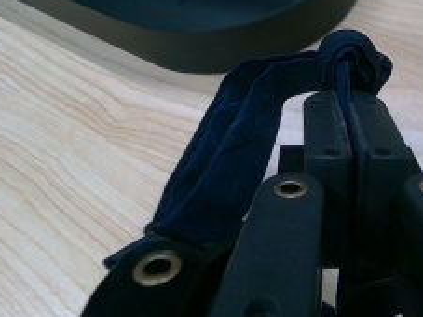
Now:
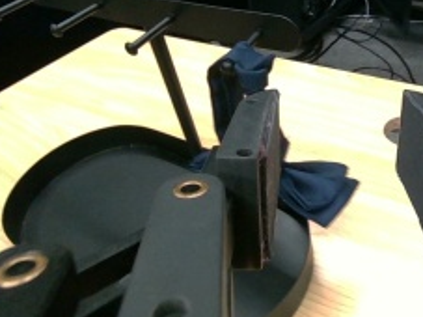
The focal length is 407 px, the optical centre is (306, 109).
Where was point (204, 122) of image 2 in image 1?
out of view
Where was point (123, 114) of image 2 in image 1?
out of view
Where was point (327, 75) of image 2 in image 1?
out of view
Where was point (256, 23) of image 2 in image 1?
out of view
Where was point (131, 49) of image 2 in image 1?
out of view
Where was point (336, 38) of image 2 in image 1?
out of view
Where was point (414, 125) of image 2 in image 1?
on the gripper
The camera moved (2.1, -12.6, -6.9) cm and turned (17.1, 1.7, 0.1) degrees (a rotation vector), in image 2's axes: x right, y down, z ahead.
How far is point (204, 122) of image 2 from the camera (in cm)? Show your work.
Same point in image 1: out of view, so can't triangulate
Depth by eye ≈ 47.5 cm
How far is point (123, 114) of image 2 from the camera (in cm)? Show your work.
Same point in image 1: out of view, so can't triangulate
Depth by eye ≈ 50.1 cm
